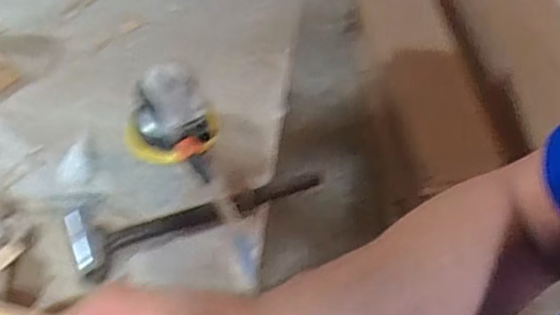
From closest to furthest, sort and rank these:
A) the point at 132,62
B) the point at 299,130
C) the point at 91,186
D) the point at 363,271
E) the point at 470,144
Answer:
the point at 363,271 → the point at 91,186 → the point at 132,62 → the point at 470,144 → the point at 299,130

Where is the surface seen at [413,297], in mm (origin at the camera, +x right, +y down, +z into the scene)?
(81, 84, 352)

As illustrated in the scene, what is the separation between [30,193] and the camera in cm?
71.2

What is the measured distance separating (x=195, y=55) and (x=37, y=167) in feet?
0.92

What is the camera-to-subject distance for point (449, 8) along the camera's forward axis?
100.99 inches

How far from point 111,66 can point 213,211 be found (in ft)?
1.14

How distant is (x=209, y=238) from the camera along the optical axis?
25.98 inches

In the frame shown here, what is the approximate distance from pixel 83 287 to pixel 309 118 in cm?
128.1

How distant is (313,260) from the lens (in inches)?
59.41

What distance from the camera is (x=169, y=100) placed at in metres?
0.70

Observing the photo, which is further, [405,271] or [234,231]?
[234,231]

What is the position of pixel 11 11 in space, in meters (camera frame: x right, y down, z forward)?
(-0.479, -0.260, 1.036)

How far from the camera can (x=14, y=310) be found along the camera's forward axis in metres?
0.56

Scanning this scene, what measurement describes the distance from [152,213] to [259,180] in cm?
13.4

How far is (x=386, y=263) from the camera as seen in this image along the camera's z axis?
34.6 cm

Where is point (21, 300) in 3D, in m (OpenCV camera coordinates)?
(-0.270, 0.150, 0.609)

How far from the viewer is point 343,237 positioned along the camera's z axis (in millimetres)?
1531

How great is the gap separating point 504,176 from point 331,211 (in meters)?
1.11

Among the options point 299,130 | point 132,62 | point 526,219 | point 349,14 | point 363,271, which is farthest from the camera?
point 349,14

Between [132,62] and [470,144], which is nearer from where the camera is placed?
[132,62]

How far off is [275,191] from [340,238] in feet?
2.82

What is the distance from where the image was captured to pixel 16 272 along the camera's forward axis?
626 mm

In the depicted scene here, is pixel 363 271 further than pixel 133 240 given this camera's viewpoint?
No
